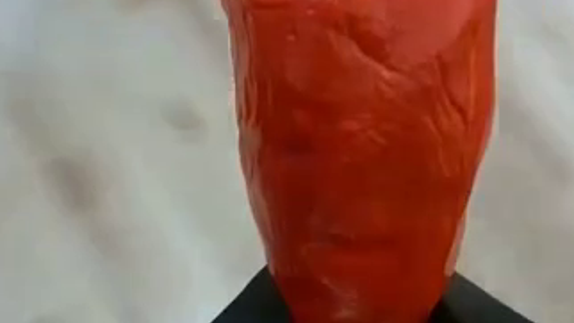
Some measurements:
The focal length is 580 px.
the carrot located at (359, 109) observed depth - 73 millimeters
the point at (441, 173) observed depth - 77 millimeters
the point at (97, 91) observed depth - 321 millimeters
